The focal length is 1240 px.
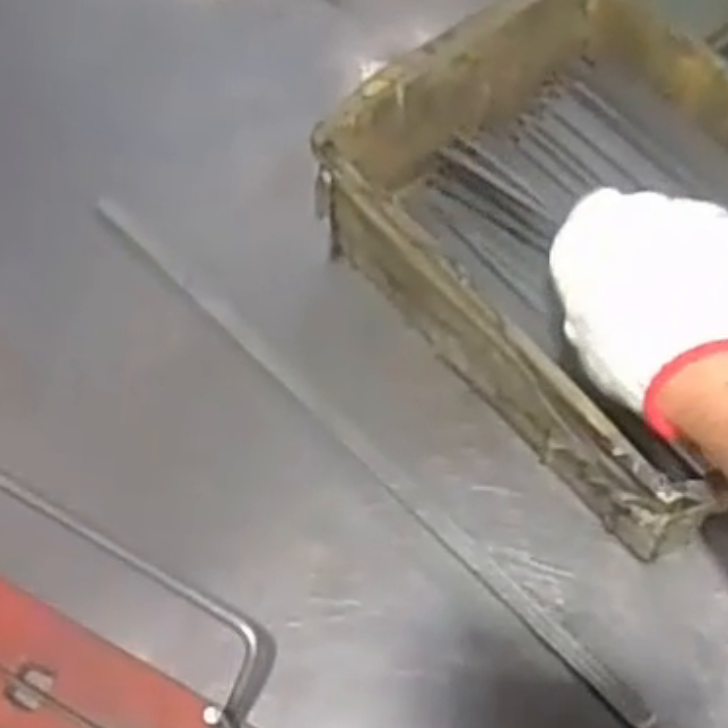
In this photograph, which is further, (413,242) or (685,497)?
(413,242)

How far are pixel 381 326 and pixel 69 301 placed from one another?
151 millimetres

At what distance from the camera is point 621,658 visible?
50.5cm

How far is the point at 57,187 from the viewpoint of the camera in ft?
2.102

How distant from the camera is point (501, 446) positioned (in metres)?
0.555

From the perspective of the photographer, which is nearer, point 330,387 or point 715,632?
point 715,632

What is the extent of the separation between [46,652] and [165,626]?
49mm

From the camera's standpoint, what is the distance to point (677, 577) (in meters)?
0.520

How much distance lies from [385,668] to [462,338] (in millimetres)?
152

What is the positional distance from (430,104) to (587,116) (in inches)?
3.30

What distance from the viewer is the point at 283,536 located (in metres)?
0.533

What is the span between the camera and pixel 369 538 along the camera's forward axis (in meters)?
0.532

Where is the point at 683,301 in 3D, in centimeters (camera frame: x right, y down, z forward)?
(12.4, -2.4, 48.3)

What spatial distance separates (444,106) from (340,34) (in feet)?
0.380

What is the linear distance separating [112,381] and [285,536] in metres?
0.113

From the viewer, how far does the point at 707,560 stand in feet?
1.715

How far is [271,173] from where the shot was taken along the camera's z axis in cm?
64.2

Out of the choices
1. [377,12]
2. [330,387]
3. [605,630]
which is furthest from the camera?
[377,12]

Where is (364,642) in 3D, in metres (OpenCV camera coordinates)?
(0.000, 0.115, 0.507)

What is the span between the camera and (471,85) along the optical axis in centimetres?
60.2

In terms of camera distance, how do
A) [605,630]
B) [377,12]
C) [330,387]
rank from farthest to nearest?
[377,12]
[330,387]
[605,630]

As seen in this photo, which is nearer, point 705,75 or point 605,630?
point 605,630

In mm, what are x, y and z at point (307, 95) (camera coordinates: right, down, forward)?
(-30, -141, 667)
